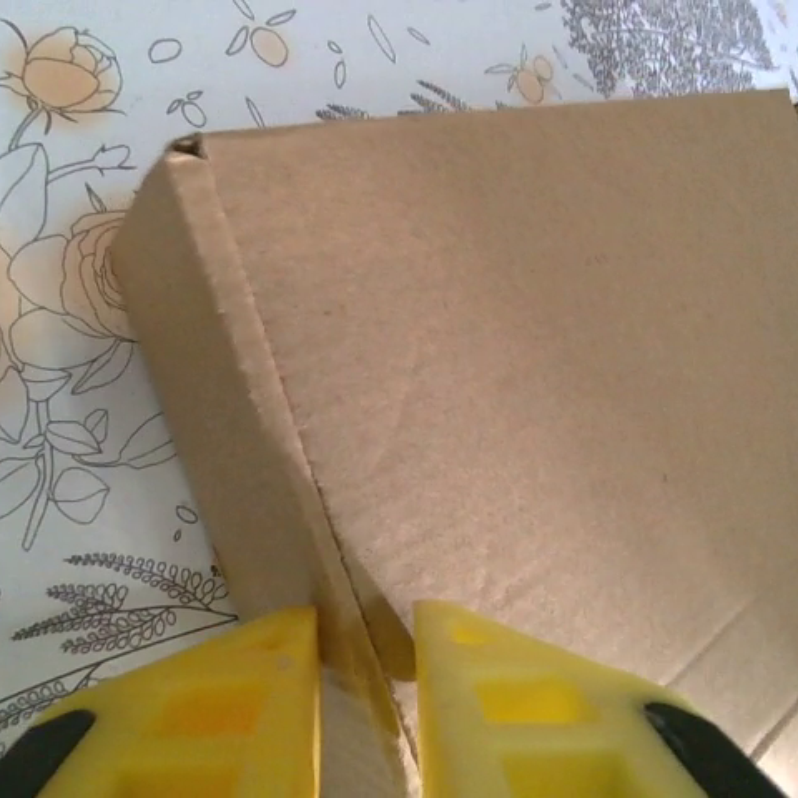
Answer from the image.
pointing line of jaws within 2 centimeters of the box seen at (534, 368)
nope

